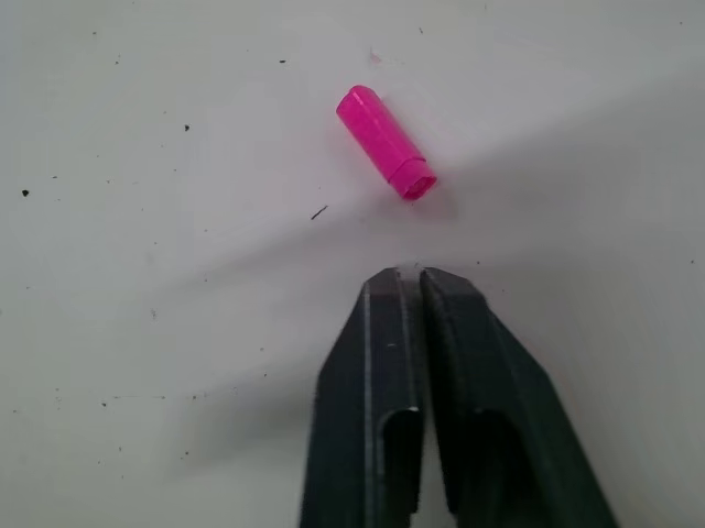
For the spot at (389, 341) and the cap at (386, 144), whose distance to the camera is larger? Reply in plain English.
The cap at (386, 144) is more distant.
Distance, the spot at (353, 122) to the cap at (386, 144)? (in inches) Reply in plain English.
About 0.4 inches, straight-line.
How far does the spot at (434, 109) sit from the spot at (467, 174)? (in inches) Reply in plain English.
It comes to 0.8 inches.
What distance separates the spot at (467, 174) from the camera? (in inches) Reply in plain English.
It's 4.3 inches away.
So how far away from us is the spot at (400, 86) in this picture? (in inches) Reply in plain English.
It's roughly 4.5 inches from the lens.
